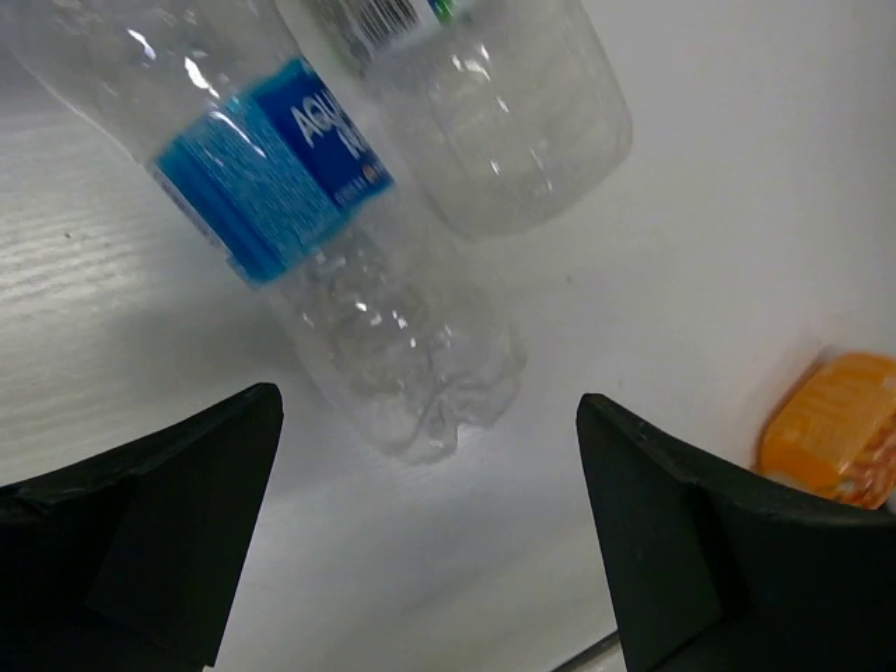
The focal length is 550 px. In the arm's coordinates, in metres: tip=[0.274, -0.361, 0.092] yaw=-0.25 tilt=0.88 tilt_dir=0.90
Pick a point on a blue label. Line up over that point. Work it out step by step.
Blue label: at (275, 168)
Going straight down, the gripper lands at: (347, 365)
Error right in the picture ≈ -0.035 m
Error up in the picture ≈ 0.061 m
Picture right, in the arm's axes = (cos(yaw), sin(yaw)) = (cos(-0.25), sin(-0.25)) = (0.969, -0.247)
Picture up, in the arm's axes = (-sin(yaw), cos(yaw)) = (0.247, 0.969)
Move = error right · picture right + error up · picture up = -0.035 · (0.969, -0.247) + 0.061 · (0.247, 0.969) = (-0.019, 0.068) m
Goal = tip + move = (0.274, -0.361) + (-0.019, 0.068) = (0.255, -0.293) m
Distance to move = √((-0.019)² + 0.068²) = 0.071 m
Lined up to begin with (within 0.02 m)? 0.071 ≥ 0.02, so no
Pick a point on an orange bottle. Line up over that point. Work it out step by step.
Orange bottle: at (829, 444)
Going straight down, the gripper lands at: (347, 365)
Error right in the picture ≈ 0.251 m
Error up in the picture ≈ -0.052 m
Picture right, in the arm's axes = (cos(yaw), sin(yaw)) = (cos(-0.25), sin(-0.25)) = (0.969, -0.247)
Picture up, in the arm's axes = (-sin(yaw), cos(yaw)) = (0.247, 0.969)
Move = error right · picture right + error up · picture up = 0.251 · (0.969, -0.247) + (-0.052) · (0.247, 0.969) = (0.230, -0.112) m
Goal = tip + move = (0.274, -0.361) + (0.230, -0.112) = (0.504, -0.473) m
Distance to move = √(0.230² + (-0.112)²) = 0.256 m
Lined up to begin with (within 0.02 m)? 0.256 ≥ 0.02, so no
